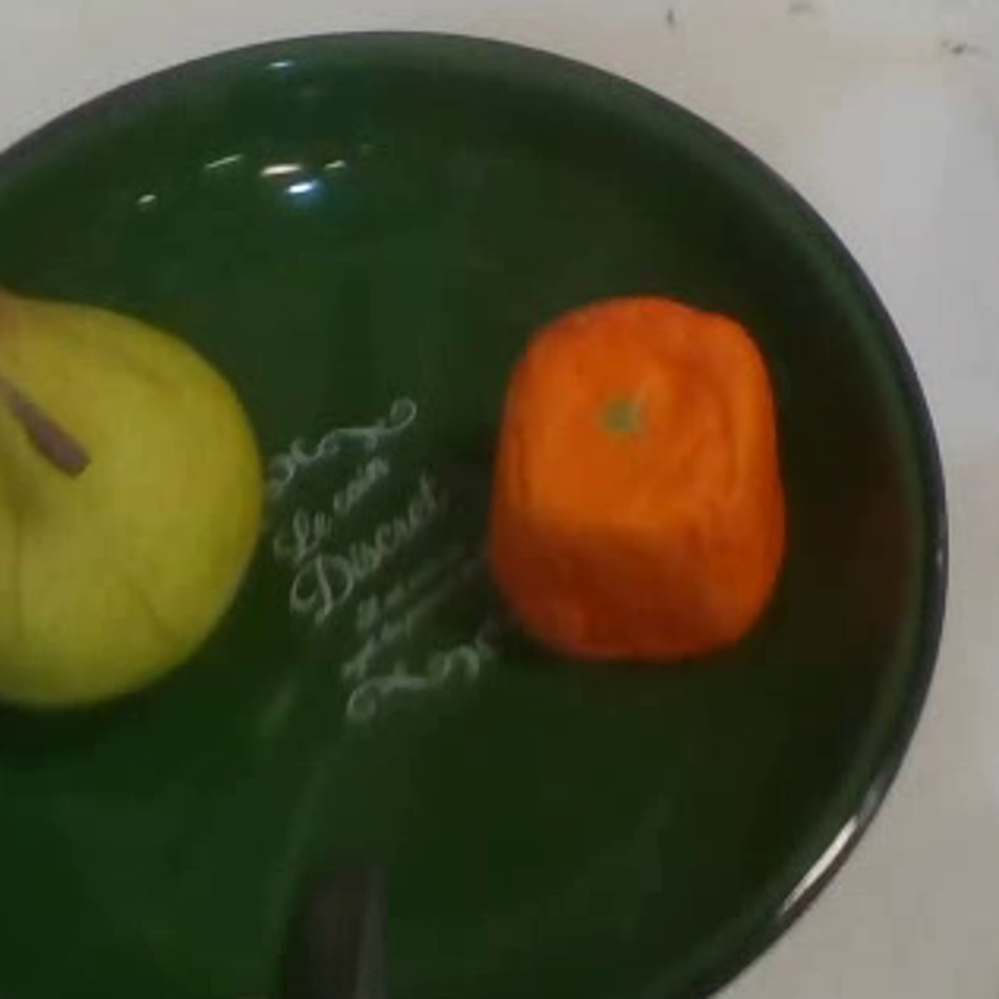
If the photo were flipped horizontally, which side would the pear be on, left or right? right
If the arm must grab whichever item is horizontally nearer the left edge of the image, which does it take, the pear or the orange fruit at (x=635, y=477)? the pear
